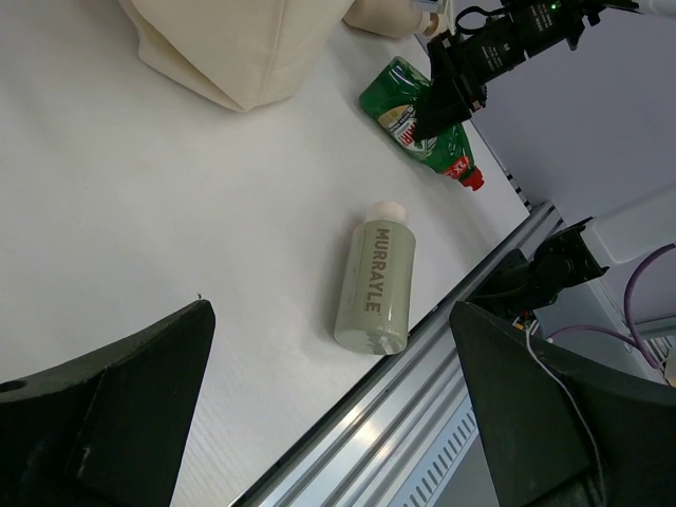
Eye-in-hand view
Input: Using depth, how far is the spot at column 606, row 34 from the spot at column 641, row 301?
Output: Around 18.4 inches
Input: distance camera the spot at column 493, row 245
Output: Around 24.8 inches
Input: Find the distance between the spot at column 227, row 275 and the camera.
Output: Around 14.6 inches
